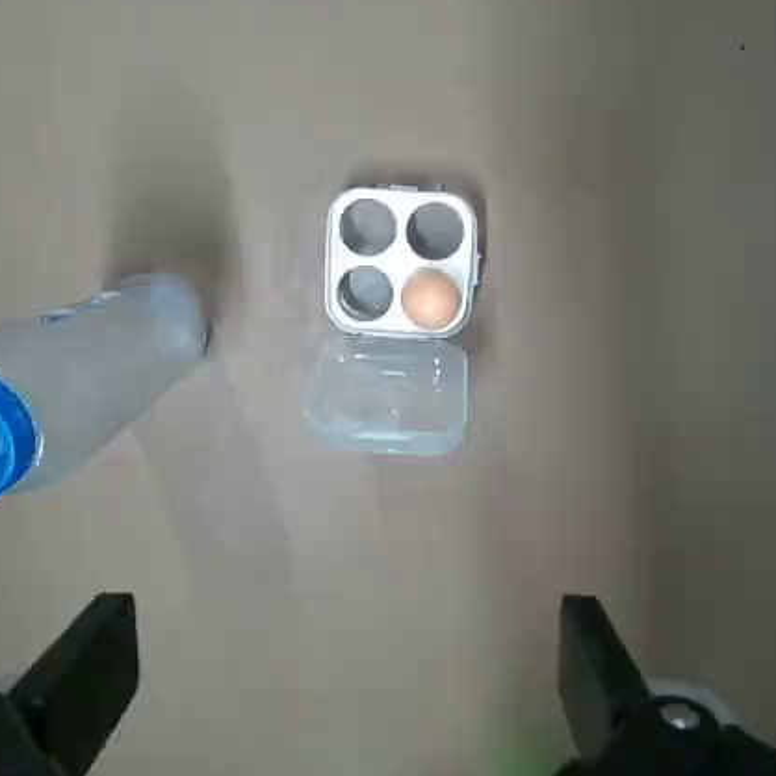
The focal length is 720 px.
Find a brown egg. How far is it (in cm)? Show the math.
Pixel: (431, 297)
Edge pixels: (409, 278), (451, 320)
Apparent span = sqrt((451 - 409)**2 + (320 - 278)**2) = 59 px
Physical span ~ 4.1 cm
Depth = focal length * physical span / apparent span = 720 * 4.1 / 59 = 50.0 cm
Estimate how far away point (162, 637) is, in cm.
63.3
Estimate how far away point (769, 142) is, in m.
0.50
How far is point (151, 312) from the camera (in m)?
0.49
